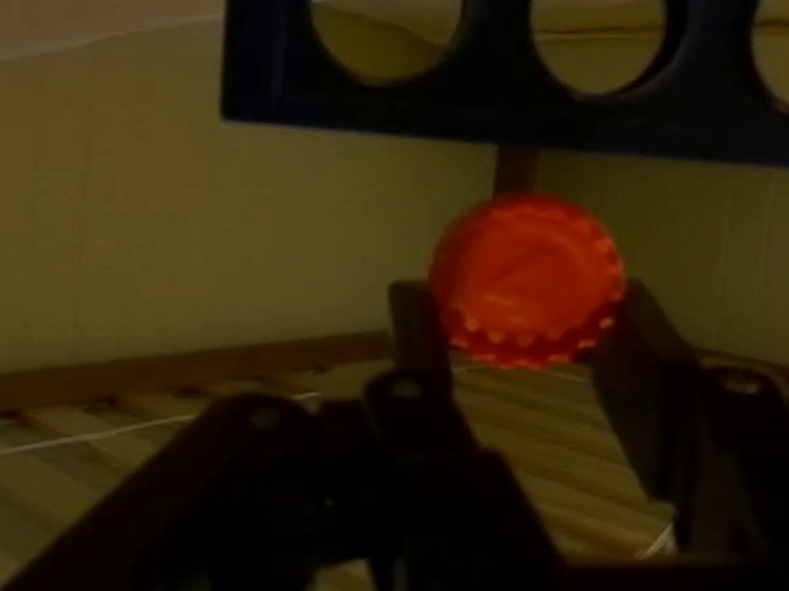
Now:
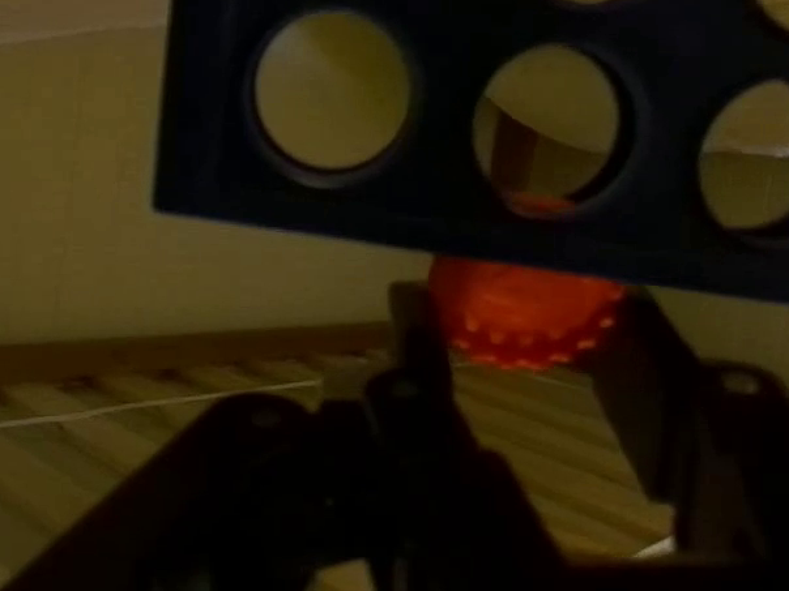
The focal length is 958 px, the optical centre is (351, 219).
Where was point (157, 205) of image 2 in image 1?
[224, 113]
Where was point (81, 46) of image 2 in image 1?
[87, 69]
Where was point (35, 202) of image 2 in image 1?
[50, 226]
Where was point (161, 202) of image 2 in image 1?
[228, 110]
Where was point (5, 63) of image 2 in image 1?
[14, 89]
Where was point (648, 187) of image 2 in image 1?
[701, 66]
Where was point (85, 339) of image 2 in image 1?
[107, 360]
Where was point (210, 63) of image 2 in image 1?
out of view
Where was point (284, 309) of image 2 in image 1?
[302, 320]
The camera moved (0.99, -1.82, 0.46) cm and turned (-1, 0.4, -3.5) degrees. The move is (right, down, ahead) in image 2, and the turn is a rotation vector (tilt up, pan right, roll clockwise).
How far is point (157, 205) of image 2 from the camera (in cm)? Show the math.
Same point in image 1: (224, 113)
Lens distortion: small
With the camera's turn undone = (224, 113) rotated by (1, -0.4, 3.5) degrees = (224, 88)
Shift in y = 88 - 205 = -117 px
Pixels from centre = 88 - 219 = -131 px
Depth = (focal length * move down - pixels from centre * move ahead) / shift = (958 * (-1.82) - (-131) * 0.46) / (-117) = (-1743.56 - (-60.26)) / (-117) = -1683.3 / (-117) = 14.4 cm
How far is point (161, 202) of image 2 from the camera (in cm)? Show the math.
Same point in image 1: (228, 110)
Lens distortion: small
With the camera's turn undone = (228, 110) rotated by (1, -0.4, 3.5) degrees = (228, 85)
Shift in y = 85 - 202 = -117 px
Pixels from centre = 85 - 219 = -134 px
Depth = (focal length * move down - pixels from centre * move ahead) / shift = (958 * (-1.82) - (-134) * 0.46) / (-117) = (-1743.56 - (-61.64)) / (-117) = -1681.92 / (-117) = 14.4 cm
